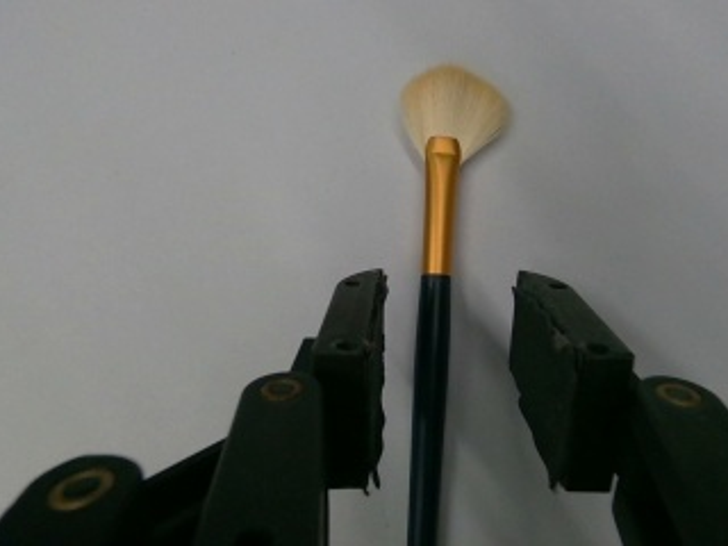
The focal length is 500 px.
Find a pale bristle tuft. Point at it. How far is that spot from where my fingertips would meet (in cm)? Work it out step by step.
Where the fingertips would meet: at (438, 302), depth ≈ 11.2 cm
Pale bristle tuft: at (456, 108), depth ≈ 12.9 cm
Forward = object depth - fingertip depth = 12.9 - 11.2 = 1.7 cm
Right of the fingertips ≈ 0.6 cm
Down from the fingertips ≈ -5.0 cm
Distance = √(forward² + right² + down²) = √(1.7² + 0.6² + (-5.0)²) = 5.3 cm
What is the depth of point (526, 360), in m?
0.088
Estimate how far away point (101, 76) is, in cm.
14.7
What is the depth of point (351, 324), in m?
0.079
